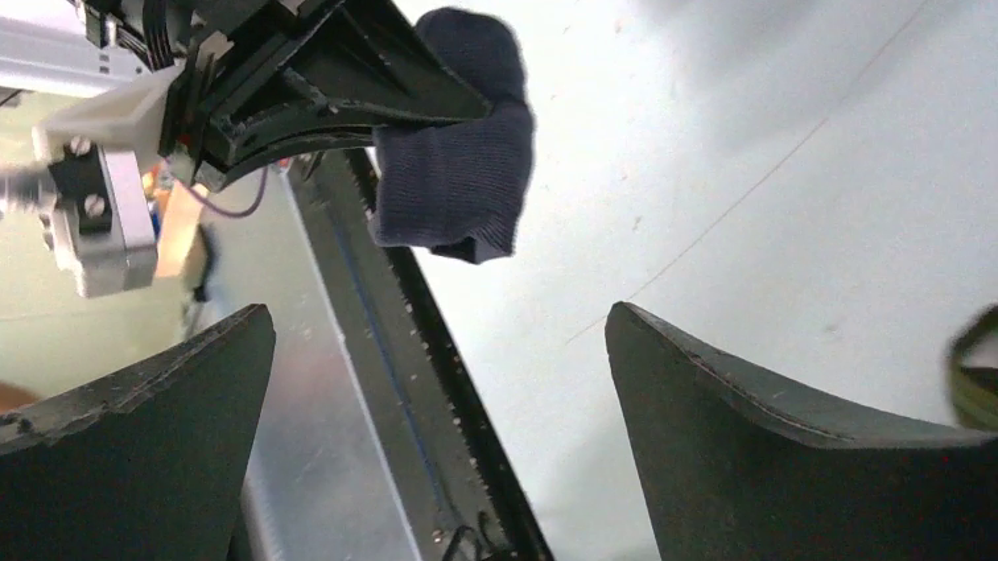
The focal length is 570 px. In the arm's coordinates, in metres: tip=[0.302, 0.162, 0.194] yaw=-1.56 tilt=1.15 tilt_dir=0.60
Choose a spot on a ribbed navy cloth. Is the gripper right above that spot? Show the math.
Ribbed navy cloth: at (456, 169)
Where the gripper would land: (748, 279)
Offset right in the picture ≈ -0.065 m
Offset up in the picture ≈ 0.048 m
Picture right, in the arm's axes = (cos(yaw), sin(yaw)) = (cos(-1.56), sin(-1.56)) = (0.011, -1.000)
Picture up, in the arm's axes = (-sin(yaw), cos(yaw)) = (1.000, 0.011)
Move = offset right · picture right + offset up · picture up = -0.065 · (0.011, -1.000) + 0.048 · (1.000, 0.011) = (0.047, 0.066) m
Goal = tip + move = (0.302, 0.162) + (0.047, 0.066) = (0.349, 0.228) m
Length of the move = √(0.047² + 0.066²) = 0.081 m
Lined up (within 0.02 m)? 0.081 ≥ 0.02, so no
